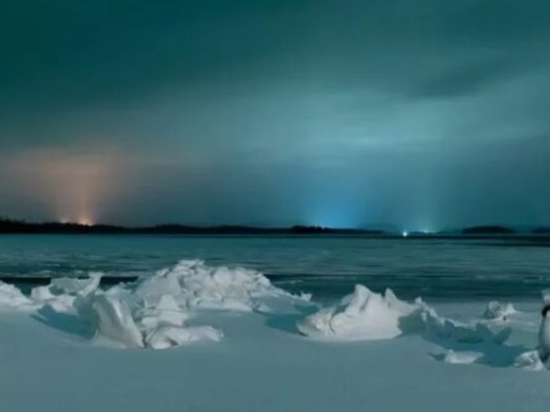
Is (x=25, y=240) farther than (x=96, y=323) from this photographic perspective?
Yes

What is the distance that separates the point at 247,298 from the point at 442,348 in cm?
400

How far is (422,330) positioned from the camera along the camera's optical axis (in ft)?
21.5

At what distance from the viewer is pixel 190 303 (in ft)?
28.3

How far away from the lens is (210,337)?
20.2 feet

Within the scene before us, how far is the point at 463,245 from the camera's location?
58.2 metres

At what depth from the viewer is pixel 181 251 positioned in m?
38.4

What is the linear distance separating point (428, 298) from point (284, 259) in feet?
53.6

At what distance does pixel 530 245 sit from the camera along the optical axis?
5728cm

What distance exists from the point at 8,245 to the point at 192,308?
4334 centimetres

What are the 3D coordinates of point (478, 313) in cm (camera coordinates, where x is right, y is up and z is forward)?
(288, -152, 962)

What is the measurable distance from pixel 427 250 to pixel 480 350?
37718 mm

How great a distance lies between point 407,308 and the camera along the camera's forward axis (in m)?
6.70

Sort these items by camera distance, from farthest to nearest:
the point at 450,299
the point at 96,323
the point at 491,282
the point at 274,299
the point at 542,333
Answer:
the point at 491,282 > the point at 450,299 > the point at 274,299 > the point at 96,323 > the point at 542,333

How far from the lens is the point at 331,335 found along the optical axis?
641cm

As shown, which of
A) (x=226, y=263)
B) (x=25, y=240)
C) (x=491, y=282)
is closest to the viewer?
(x=491, y=282)

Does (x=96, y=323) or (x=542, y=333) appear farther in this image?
(x=96, y=323)

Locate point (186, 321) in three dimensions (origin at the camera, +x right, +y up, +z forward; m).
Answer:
(-0.97, -1.26, 7.41)

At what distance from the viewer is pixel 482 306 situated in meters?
10.7

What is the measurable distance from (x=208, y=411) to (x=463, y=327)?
10.7 ft

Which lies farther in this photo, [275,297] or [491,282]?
[491,282]

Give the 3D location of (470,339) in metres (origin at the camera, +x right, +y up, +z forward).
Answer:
(1.79, -1.22, 6.22)

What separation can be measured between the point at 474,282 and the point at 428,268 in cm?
585
